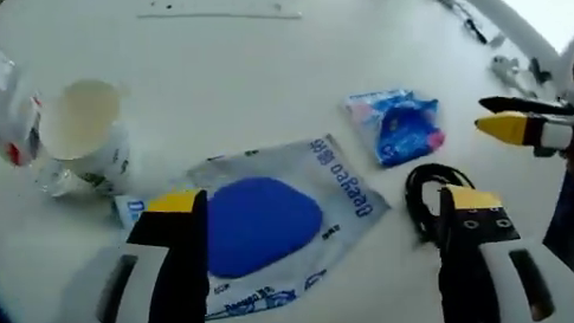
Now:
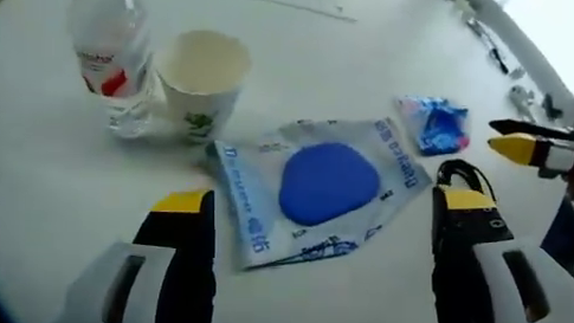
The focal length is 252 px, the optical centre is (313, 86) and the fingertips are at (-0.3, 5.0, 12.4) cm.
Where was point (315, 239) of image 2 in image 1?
[241, 294]
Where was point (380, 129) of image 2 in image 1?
[318, 150]
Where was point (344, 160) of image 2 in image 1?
[272, 196]
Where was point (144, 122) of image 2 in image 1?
[64, 179]
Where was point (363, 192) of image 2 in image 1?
[302, 231]
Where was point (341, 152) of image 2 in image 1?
[266, 187]
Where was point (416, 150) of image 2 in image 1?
[372, 165]
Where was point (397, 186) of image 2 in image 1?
[344, 218]
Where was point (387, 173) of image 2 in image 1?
[330, 204]
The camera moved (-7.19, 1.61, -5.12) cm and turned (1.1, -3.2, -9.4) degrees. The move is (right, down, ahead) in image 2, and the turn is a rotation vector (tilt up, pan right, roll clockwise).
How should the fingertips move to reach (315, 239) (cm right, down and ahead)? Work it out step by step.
Same point in image 1: (241, 294)
Lens distortion: too large to triangulate
Depth: about 18.2 cm
Right of the camera: about 0.1 cm
Down from the camera: about 12.8 cm
From the fingertips = (right, down, depth) - fingertips = (0.1, 12.8, 18.2) - (-0.3, 5.0, 12.4) = (0.4, 7.8, 5.8) cm
Between the fingers? no
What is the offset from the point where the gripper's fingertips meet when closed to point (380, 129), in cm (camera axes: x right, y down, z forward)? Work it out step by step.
Same point in image 1: (318, 150)
Lens distortion: small
Corrected for the turn = (318, 150) rotated by (-1.1, 3.2, 9.4) degrees = (321, 156)
Disparity in x = 321 - 380 = -59 px
Pixels from centre = 321 - 313 = 8 px
Depth = (focal length * move right - pixels from centre * move ahead) / disparity = (252 * (-7.19) - 8 * (-5.12)) / (-59) = (-1811.88 - (-40.96)) / (-59) = -1770.92 / (-59) = 30.0 cm
Right of the camera: about 8.2 cm
Down from the camera: about 5.3 cm
From the fingertips = (right, down, depth) - fingertips = (8.2, 5.3, 30.0) - (-0.3, 5.0, 12.4) = (8.5, 0.3, 17.6) cm
Between the fingers? no
